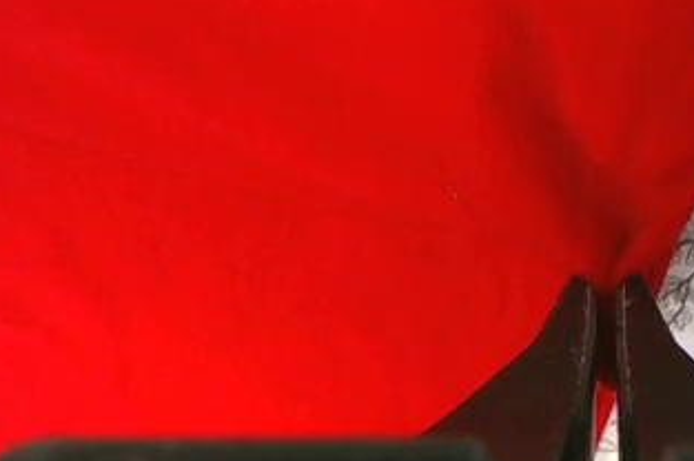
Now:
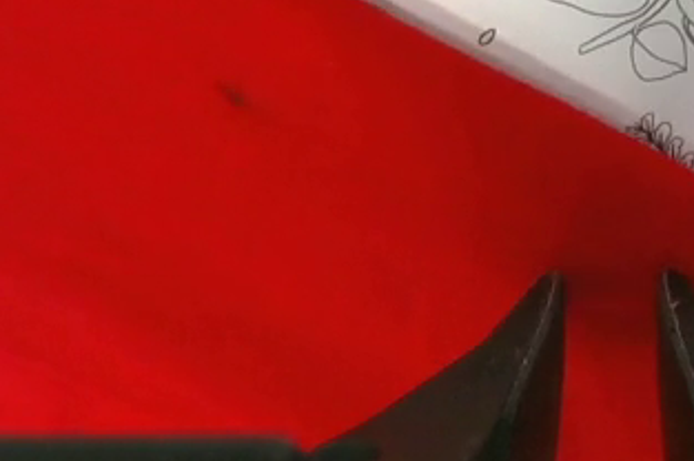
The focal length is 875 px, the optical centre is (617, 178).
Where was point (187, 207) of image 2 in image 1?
[120, 86]
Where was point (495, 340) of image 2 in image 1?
on the gripper
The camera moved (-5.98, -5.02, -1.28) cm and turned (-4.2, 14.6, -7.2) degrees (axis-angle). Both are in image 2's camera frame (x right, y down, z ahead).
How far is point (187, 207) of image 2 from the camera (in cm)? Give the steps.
Same point in image 1: (120, 86)
Lens distortion: small
With the camera's turn undone = (120, 86) rotated by (4.2, -14.6, 7.2) degrees = (-219, -99)
Parallax in x = -219 - 187 = -406 px
Pixels from centre = -219 - 617 = -836 px
Depth = (focal length * move right - pixels from centre * move ahead) / parallax = (875 * (-5.98) - (-836) * (-1.28)) / (-406) = (-5232.5 - 1070.08) / (-406) = -6302.58 / (-406) = 15.5 cm
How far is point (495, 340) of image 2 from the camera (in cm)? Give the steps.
Same point in image 1: it moves with the camera, so can't triangulate
Depth ~ 11.0 cm
